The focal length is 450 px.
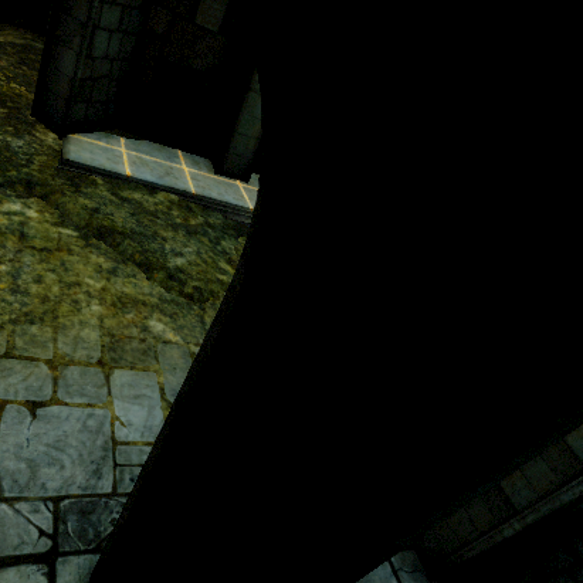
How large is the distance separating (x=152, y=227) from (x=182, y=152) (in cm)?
290

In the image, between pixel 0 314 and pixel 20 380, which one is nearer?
pixel 20 380

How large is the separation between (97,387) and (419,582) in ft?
11.7

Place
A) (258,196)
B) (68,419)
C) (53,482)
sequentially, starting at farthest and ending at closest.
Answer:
(68,419) → (53,482) → (258,196)

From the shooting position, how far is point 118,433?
385 cm

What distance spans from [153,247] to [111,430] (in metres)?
3.10

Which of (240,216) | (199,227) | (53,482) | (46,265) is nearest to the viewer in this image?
(53,482)

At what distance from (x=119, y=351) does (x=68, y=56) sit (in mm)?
4927

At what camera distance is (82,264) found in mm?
5475

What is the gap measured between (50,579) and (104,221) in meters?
4.66

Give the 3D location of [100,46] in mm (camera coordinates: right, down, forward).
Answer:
(-2959, -3688, 7052)

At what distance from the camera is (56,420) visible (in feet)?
12.0

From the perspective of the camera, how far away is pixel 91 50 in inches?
273

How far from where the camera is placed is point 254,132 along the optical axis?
881cm

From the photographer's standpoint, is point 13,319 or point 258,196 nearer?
point 258,196

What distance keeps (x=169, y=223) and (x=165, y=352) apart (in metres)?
2.73

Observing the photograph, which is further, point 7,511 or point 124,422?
point 124,422

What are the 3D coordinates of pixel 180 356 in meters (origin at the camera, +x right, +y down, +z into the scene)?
(-1.29, 0.75, 5.00)

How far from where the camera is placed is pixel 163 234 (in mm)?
6649

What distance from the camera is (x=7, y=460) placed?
3.20 meters

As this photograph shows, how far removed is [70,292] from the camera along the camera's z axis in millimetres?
4968

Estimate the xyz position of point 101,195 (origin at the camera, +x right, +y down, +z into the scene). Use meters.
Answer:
(-2.89, -1.43, 6.72)

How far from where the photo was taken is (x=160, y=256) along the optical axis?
20.4ft
